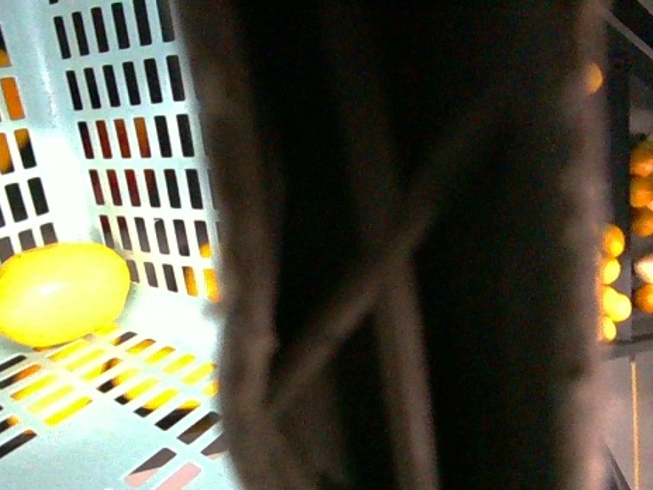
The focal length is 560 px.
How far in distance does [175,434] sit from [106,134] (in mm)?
169

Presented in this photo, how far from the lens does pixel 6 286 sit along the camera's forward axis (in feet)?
0.91

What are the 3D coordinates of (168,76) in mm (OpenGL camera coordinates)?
(-76, 80, -268)

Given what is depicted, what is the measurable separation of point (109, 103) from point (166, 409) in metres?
0.16

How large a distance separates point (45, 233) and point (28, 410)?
4.18 inches

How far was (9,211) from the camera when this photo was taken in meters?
0.30

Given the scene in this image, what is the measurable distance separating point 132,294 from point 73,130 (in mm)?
101

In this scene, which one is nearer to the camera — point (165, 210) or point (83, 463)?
point (83, 463)

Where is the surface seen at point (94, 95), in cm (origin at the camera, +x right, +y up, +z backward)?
(-12.6, 8.2, -30.1)

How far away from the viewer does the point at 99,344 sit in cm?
30.8

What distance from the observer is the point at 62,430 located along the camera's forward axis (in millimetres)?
244

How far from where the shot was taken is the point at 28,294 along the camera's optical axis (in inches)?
11.06

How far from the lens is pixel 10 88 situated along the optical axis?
29.4 centimetres

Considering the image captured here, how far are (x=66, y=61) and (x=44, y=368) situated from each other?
16.5cm

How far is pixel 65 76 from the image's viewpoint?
30.2 cm

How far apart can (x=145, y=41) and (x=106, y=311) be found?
148 millimetres

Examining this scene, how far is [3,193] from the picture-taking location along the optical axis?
0.29m

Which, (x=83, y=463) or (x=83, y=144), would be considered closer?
(x=83, y=463)

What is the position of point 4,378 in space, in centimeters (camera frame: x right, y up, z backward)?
(-17.1, -7.0, -28.0)

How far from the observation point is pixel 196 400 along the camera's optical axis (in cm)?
26.6
